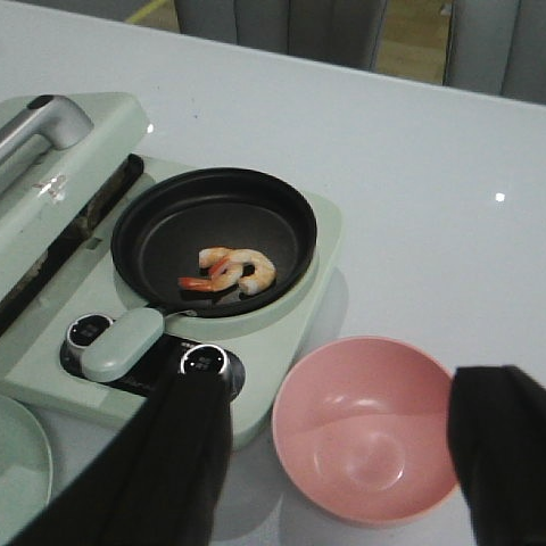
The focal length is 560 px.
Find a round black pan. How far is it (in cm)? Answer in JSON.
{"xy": [193, 211], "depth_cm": 51.1}
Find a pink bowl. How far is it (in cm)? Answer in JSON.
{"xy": [361, 406], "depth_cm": 41.5}
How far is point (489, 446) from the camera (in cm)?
8.8
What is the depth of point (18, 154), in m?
0.450
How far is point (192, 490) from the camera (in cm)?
7.7
